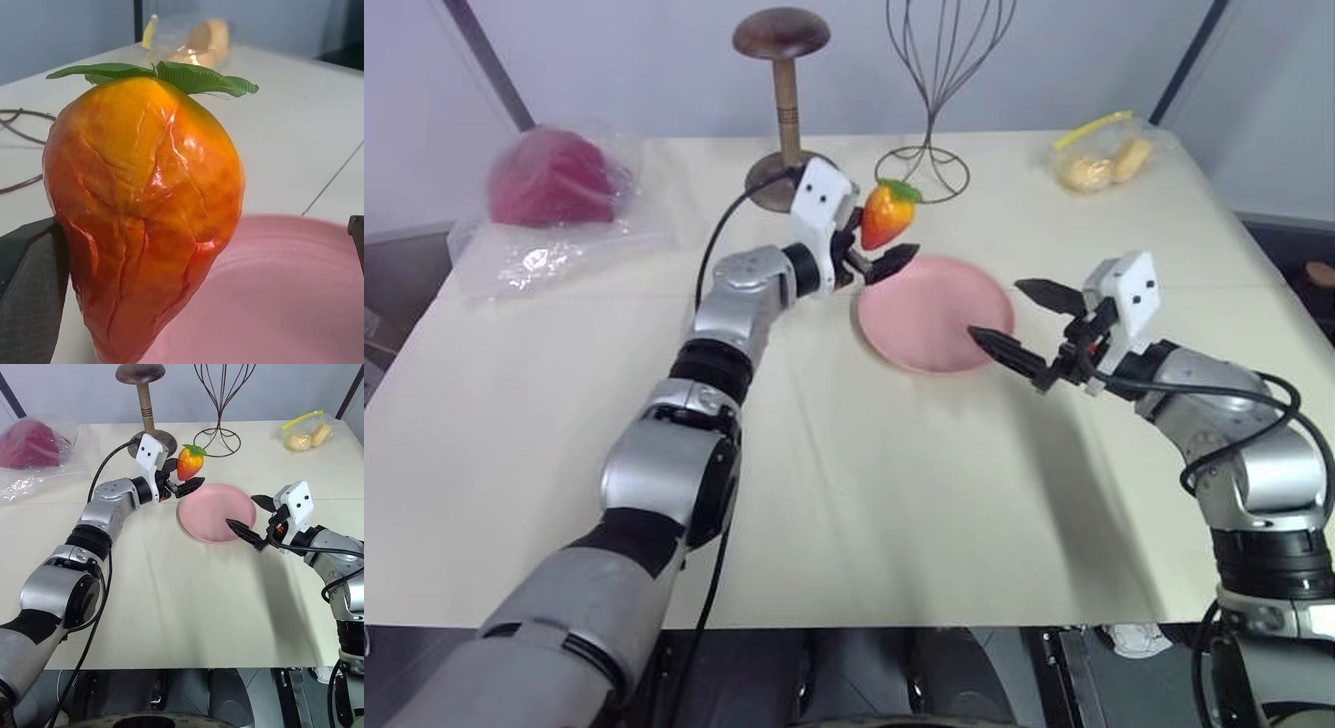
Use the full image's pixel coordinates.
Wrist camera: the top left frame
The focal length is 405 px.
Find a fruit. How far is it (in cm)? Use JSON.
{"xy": [141, 191], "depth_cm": 8.0}
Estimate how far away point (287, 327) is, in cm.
22.2
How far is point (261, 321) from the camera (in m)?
0.23
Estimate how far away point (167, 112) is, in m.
0.08
